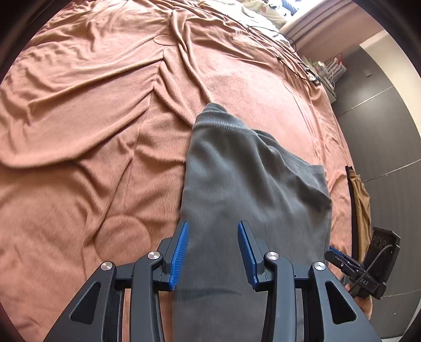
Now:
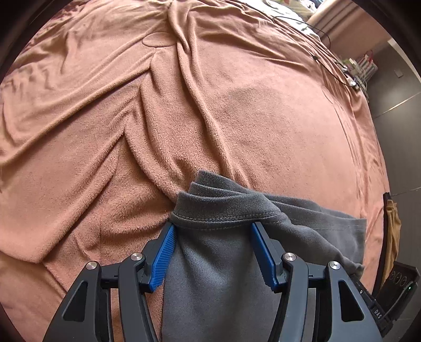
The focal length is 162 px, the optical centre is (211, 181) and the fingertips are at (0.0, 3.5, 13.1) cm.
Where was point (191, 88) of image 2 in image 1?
[191, 71]
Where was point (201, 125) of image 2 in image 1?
[199, 91]
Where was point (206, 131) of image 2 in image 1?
[202, 94]
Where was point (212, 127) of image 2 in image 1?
[206, 91]
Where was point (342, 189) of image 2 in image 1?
[300, 147]
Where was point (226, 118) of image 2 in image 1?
[212, 89]
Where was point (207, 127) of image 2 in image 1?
[203, 91]
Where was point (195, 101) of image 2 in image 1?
[195, 78]
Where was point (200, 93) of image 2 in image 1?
[197, 75]
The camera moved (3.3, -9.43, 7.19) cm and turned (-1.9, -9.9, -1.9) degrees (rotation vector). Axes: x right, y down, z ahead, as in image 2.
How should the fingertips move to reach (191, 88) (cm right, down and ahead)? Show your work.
Match in image 1: (191, 71)
Lens distortion: large, but it mostly cancels out here
Corrected for the turn = (191, 71) rotated by (1.9, 9.9, 1.9) degrees = (223, 63)
Parallax in x = 223 - 191 = 32 px
Pixels from centre = 223 - 211 = 12 px
Depth = (focal length · move right - pixels from centre · move ahead) / parallax = (162 · 3.3 - 12 · 7.19) / 32 = (534.6 - 86.28) / 32 = 448.32 / 32 = 14.0 cm
Right of the camera ≈ -2.0 cm
Down from the camera ≈ -9.2 cm
Offset = (right, down, depth) - fingertips = (-2.0, -9.2, 14.0) - (0.0, 3.5, 13.1) = (-2.0, -12.7, 0.9) cm
Would closing now pinch that exact spot? no
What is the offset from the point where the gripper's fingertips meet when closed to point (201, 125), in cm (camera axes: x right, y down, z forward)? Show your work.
Match in image 1: (199, 91)
Lens distortion: too large to triangulate
Depth by eye ≈ 14.0 cm
Right of the camera ≈ -0.9 cm
Down from the camera ≈ -5.1 cm
Offset = (right, down, depth) - fingertips = (-0.9, -5.1, 14.0) - (0.0, 3.5, 13.1) = (-0.9, -8.6, 0.9) cm
Would closing now pinch that exact spot? no
